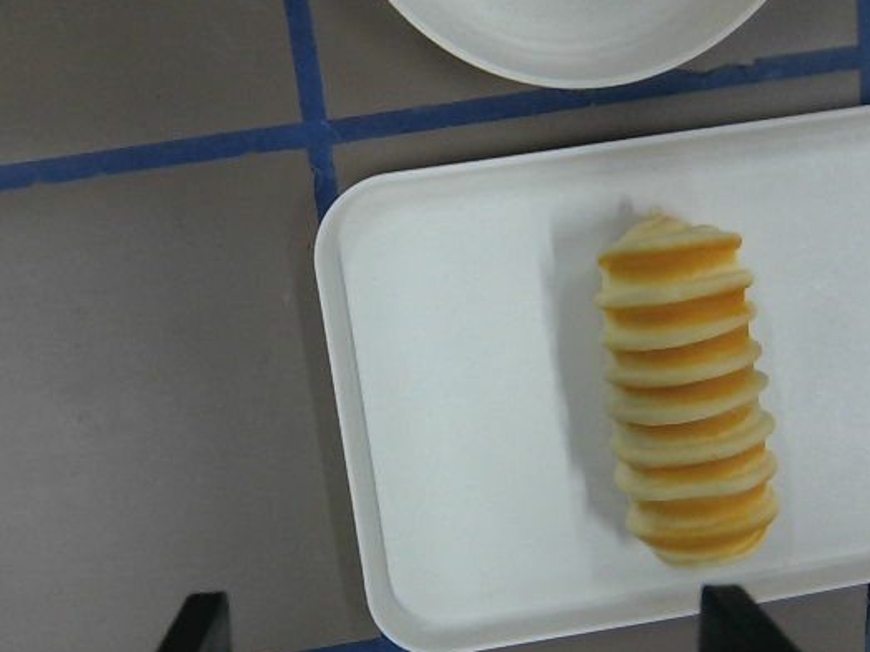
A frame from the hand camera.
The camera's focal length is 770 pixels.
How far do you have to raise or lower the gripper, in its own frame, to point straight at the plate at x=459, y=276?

up by 6.0 centimeters

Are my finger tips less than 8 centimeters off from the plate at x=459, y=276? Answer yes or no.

no

